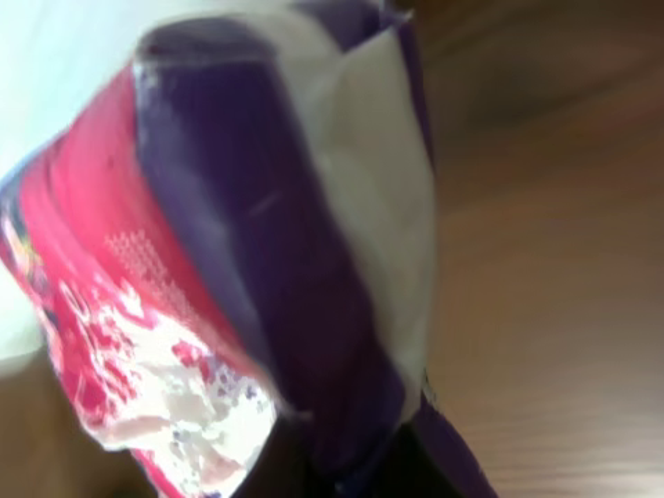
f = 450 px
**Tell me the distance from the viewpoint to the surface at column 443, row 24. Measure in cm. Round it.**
23 centimeters from the camera.

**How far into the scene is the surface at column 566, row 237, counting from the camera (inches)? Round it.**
Roughly 8 inches.

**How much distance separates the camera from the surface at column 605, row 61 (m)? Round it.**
It's about 0.19 meters away.

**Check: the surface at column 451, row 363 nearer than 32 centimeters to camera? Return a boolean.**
True

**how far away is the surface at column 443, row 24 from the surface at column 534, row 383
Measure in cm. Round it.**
I get 19 centimeters.

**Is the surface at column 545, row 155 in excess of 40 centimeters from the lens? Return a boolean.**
False

